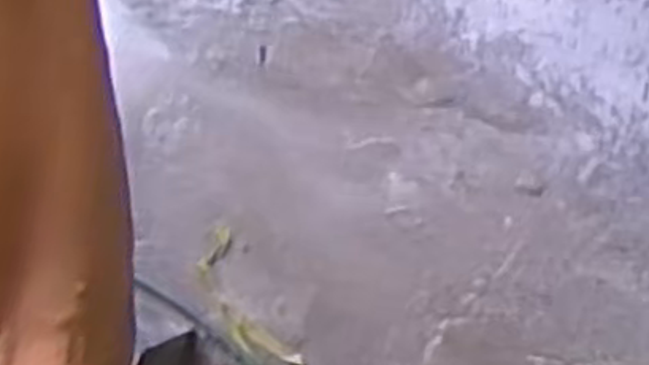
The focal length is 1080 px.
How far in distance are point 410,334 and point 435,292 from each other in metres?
0.06

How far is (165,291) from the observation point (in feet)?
4.25

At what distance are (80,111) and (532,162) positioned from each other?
1.02m

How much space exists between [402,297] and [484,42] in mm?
329

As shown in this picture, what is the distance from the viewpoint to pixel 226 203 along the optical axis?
133.0 centimetres

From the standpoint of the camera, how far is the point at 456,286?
1314 millimetres

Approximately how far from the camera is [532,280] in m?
1.31

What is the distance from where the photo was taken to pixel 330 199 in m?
1.33

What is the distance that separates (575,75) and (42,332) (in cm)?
107.7

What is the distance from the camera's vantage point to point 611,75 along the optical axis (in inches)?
52.14

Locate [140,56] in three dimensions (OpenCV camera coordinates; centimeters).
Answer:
(-22.2, -15.2, 131.0)

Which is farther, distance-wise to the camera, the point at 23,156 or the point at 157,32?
the point at 157,32

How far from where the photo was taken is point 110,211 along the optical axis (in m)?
0.36

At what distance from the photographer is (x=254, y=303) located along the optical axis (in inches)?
51.60

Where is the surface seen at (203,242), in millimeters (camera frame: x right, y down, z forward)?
(-146, 72, 1317)

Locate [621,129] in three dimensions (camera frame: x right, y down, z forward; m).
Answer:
(0.364, -0.065, 1.319)

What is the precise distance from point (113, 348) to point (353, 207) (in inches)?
38.68

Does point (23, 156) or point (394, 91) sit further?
point (394, 91)

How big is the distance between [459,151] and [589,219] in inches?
7.01

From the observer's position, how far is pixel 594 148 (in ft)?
4.32

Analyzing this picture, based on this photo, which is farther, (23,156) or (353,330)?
(353,330)
